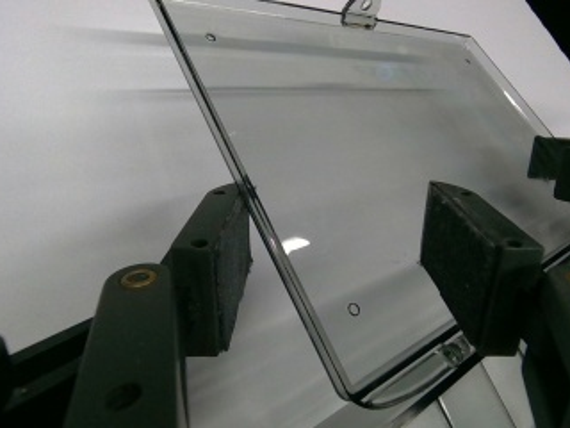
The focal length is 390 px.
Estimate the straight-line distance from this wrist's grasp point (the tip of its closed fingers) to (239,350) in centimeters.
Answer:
4.8

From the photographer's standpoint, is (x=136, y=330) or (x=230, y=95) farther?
(x=230, y=95)

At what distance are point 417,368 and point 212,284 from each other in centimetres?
4.3

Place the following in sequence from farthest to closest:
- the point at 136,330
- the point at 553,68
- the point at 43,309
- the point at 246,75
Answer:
1. the point at 553,68
2. the point at 246,75
3. the point at 43,309
4. the point at 136,330

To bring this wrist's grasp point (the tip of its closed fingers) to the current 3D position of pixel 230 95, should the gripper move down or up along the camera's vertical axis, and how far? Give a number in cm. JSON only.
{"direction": "up", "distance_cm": 4.6}

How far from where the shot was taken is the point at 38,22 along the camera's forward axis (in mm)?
128

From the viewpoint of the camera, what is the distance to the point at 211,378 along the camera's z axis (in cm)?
10.5

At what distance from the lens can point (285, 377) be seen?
0.375ft

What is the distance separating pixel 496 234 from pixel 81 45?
0.137 metres

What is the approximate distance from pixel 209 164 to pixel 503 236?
0.093 m

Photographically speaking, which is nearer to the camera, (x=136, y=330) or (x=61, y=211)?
(x=136, y=330)

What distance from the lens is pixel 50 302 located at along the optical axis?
97 mm

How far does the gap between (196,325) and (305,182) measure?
75 mm

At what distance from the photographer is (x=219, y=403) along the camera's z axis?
0.339 feet

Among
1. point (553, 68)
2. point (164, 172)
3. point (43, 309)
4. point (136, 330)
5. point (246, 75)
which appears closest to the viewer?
point (136, 330)

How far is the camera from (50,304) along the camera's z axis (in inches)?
3.80

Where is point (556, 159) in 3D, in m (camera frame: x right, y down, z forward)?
(0.142, -0.028, 0.192)

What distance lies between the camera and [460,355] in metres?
0.080

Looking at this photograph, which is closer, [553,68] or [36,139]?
[36,139]

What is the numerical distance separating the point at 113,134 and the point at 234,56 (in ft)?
0.202

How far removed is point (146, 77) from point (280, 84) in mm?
53

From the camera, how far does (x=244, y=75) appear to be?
0.509 feet

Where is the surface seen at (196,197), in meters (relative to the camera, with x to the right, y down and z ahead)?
(-0.028, -0.005, 0.127)

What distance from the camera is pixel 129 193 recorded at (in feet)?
0.384

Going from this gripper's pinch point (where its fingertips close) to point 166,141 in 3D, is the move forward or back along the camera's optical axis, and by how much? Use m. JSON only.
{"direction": "forward", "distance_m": 0.020}

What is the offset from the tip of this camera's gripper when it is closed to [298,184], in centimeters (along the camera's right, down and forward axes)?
(-1.3, -1.2, 2.6)

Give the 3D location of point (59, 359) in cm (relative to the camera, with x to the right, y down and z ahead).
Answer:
(-3.7, 2.4, 6.7)
